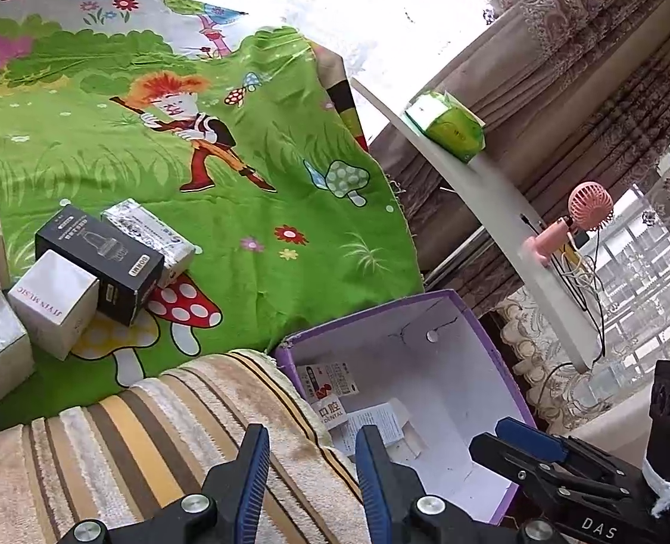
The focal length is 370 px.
(1) Report the depth value at the point at <322, 521>. [cm]
Solution: 12cm
(2) Compared with the point at <236, 216>, is the point at <410, 522> closer to the camera? (Y/N)
Solution: Y
(3) Let me know the depth of the point at <525, 258>. [cm]
Solution: 52cm
(4) The point at <365, 225> nearer to the lens than the point at <33, 274>? (Y/N)
Solution: N
(5) what depth is the point at <114, 374> at
[cm]
Solution: 19cm
(6) How far is the point at <236, 216> from the point at <322, 521>? [cm]
Solution: 29cm
